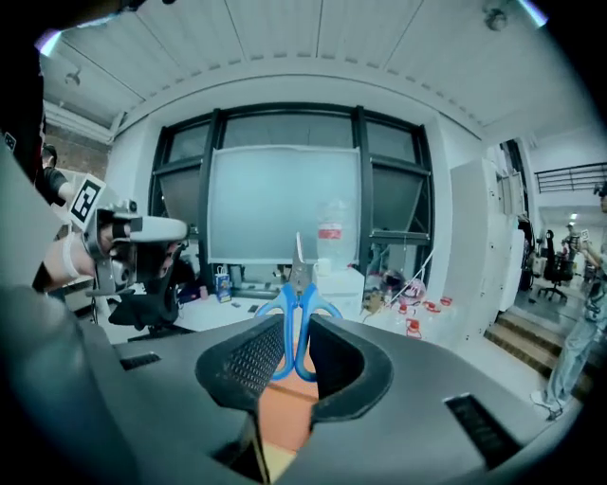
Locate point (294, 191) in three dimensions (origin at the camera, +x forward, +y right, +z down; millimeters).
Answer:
(1389, -71, -533)

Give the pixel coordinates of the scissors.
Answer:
(297,318)

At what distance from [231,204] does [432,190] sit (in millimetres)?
2276

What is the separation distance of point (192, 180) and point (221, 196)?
1.703 ft

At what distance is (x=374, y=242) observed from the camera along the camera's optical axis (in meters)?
1.37

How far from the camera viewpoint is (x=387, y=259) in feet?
5.99

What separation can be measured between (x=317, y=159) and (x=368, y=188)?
60.2 centimetres

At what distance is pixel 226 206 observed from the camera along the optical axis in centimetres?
138.5

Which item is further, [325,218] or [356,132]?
[356,132]

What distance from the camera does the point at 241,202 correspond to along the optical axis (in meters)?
1.38

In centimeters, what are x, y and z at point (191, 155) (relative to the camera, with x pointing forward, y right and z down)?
(140.9, -142.8, -115.4)

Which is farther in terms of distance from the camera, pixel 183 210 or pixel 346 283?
pixel 183 210

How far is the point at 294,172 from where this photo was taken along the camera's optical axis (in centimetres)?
136.8

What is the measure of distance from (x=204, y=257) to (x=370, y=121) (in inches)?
98.83

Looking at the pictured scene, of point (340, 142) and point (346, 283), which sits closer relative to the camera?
point (346, 283)

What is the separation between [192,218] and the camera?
1.51 meters

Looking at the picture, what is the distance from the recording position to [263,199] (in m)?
1.39

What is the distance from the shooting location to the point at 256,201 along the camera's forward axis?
4.552 feet
